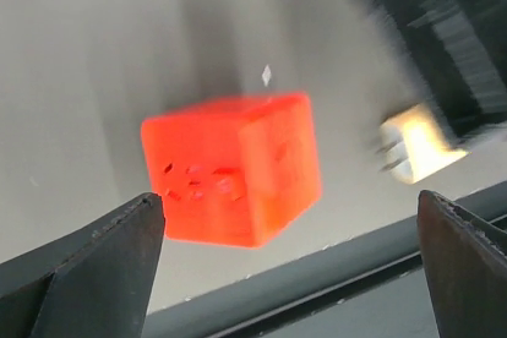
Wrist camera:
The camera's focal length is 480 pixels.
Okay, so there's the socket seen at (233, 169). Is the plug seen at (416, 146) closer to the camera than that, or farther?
farther

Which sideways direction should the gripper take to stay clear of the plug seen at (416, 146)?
left

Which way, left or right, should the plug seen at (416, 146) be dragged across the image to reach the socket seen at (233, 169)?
left

